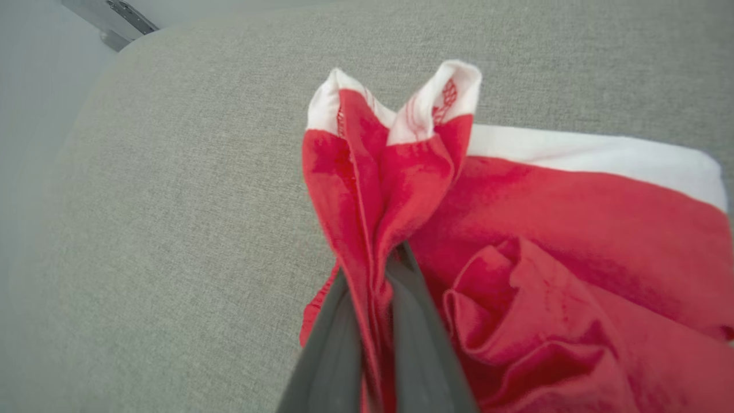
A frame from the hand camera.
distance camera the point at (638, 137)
In this image, the depth of the point at (638, 137) is roughly 139 mm.

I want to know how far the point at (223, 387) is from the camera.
The camera is separated from the point at (223, 387) by 171 mm.

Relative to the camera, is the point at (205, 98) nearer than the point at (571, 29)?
no

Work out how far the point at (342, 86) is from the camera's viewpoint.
Seen from the camera, the point at (342, 86) lies at a depth of 101 mm.

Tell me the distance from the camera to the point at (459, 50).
The camera sees the point at (459, 50) at a depth of 189 mm.

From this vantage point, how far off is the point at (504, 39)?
The point at (504, 39) sits 184 mm from the camera.

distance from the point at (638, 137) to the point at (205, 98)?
From the point at (638, 137) to the point at (205, 98) it is 312 mm.

